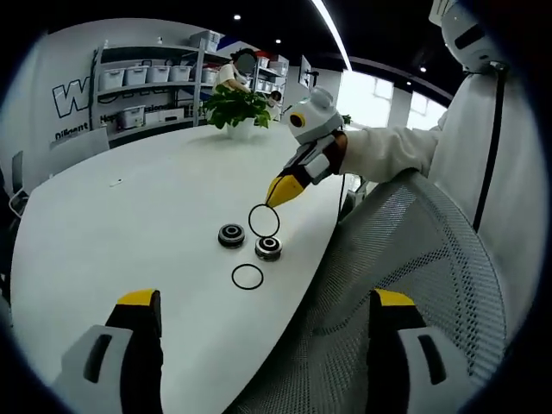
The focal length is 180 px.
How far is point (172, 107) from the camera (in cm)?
231.7
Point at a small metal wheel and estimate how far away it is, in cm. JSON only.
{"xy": [230, 233], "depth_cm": 28.4}
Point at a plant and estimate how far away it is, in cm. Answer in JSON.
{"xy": [233, 107], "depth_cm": 77.7}
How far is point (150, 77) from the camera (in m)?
1.363
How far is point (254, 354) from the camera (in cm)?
15.2
